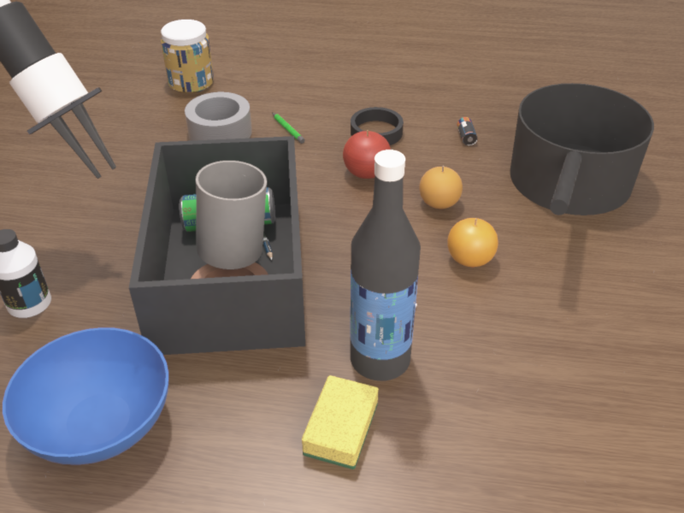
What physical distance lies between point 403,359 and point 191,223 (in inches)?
15.04

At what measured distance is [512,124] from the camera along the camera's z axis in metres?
1.355

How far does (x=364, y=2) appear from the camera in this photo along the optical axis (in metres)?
1.731

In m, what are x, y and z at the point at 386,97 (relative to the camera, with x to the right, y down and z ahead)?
(0.084, -0.298, 1.426)

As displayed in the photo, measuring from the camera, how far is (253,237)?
0.995m

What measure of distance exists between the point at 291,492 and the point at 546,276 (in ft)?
1.564

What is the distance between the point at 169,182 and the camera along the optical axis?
3.737 feet

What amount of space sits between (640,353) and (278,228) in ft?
1.737

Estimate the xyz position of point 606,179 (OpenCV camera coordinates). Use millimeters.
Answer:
(388, -113, 1120)

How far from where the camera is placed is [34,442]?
2.742ft

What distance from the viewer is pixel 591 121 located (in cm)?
126.6

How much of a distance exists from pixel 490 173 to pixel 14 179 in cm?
77.1

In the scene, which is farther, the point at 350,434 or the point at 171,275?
the point at 171,275

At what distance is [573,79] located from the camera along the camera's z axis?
4.837ft

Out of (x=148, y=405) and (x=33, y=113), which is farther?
(x=33, y=113)

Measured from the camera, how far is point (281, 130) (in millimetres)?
1342

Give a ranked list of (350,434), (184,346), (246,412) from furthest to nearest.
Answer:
(184,346) → (246,412) → (350,434)
